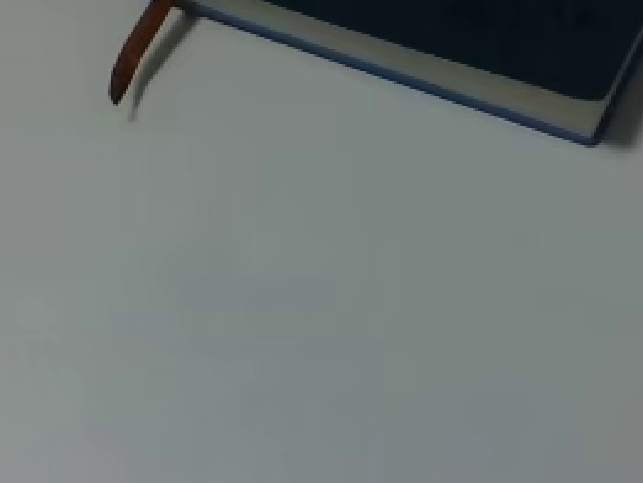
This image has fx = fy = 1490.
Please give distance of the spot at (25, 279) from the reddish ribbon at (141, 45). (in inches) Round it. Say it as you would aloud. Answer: Three inches.
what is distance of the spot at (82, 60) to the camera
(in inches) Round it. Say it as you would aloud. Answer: Eighteen inches.
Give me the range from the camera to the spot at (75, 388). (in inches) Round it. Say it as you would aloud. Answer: Fifteen inches.
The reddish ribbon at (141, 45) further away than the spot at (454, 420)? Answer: Yes.
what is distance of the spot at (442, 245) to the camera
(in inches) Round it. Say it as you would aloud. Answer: Sixteen inches.
